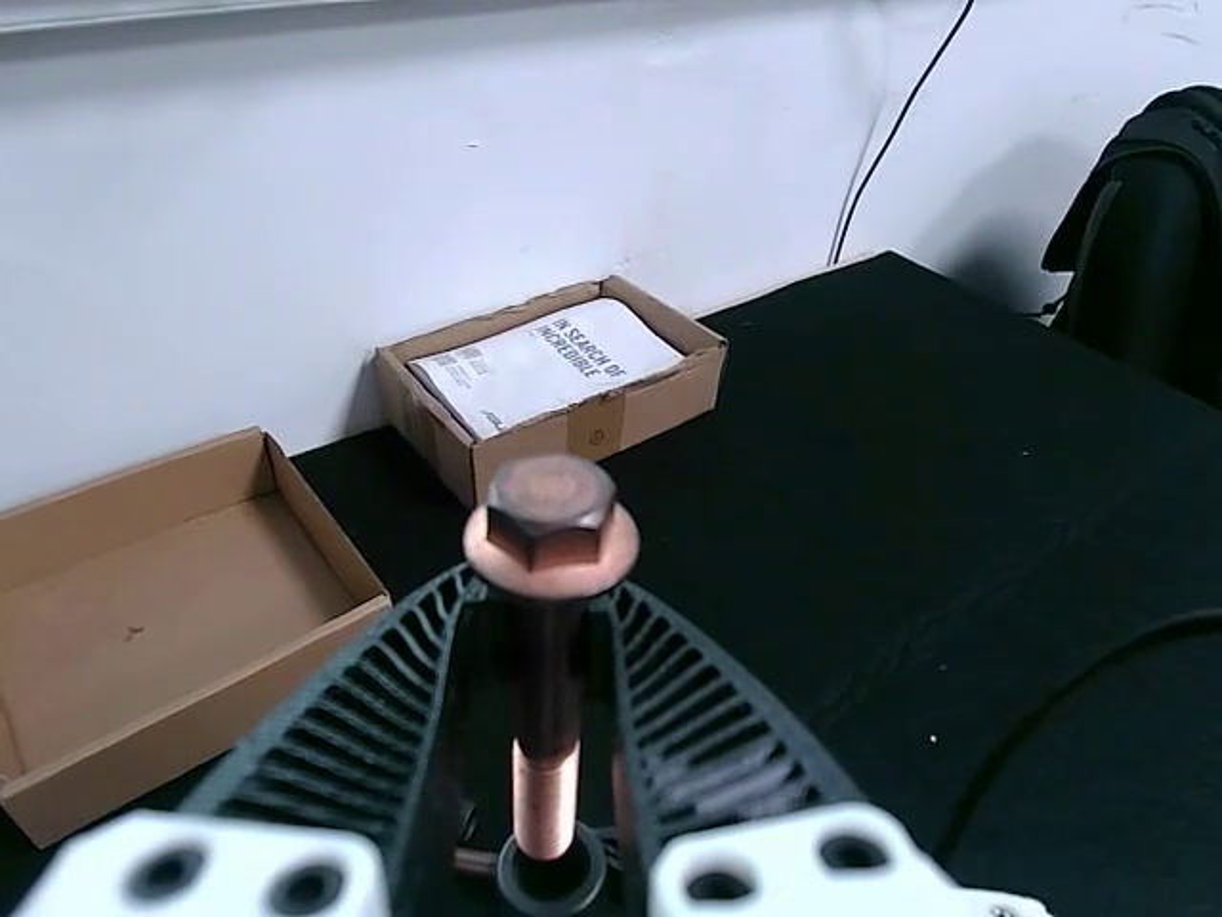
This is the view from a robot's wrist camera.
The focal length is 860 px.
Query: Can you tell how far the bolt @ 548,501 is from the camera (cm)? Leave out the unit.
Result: 11.7
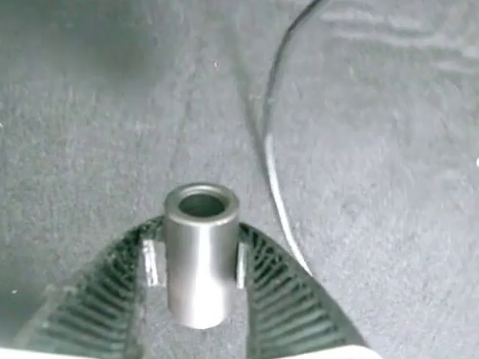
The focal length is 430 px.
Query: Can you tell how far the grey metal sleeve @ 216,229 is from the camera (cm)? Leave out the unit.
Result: 10.9
